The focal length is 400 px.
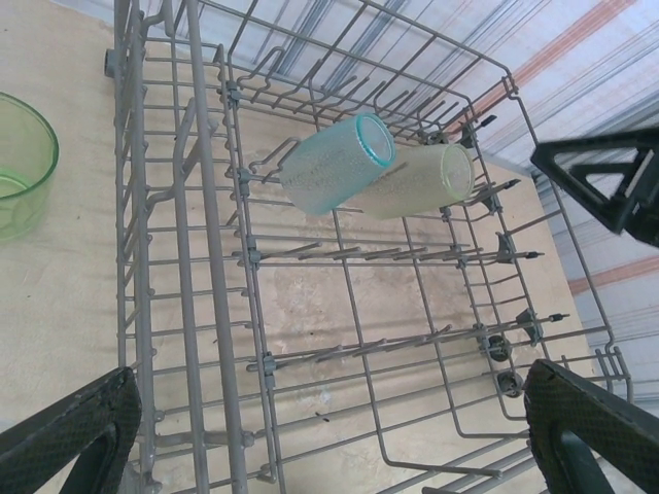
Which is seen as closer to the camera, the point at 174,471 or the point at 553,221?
the point at 174,471

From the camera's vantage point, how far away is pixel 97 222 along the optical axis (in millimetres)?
352

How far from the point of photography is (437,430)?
0.46 m

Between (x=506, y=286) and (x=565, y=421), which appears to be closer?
(x=565, y=421)

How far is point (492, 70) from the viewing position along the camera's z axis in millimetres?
620

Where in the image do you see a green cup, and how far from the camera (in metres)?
(14, 165), 0.329 metres

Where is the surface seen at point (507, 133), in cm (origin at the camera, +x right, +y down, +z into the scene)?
(35.1, -21.4, 77.0)

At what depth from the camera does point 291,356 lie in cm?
40.1

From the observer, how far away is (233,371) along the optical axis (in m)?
0.13

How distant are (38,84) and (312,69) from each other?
1.024 feet

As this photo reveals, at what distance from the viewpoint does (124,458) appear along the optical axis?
0.290 feet

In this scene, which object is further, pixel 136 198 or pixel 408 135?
pixel 408 135

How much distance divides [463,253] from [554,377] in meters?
0.51

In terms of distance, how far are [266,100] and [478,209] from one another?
0.40 metres

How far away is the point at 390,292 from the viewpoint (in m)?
0.51

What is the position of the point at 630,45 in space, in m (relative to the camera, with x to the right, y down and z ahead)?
(0.461, -0.300, 0.600)

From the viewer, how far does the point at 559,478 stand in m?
0.08

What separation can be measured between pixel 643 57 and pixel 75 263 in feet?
2.70
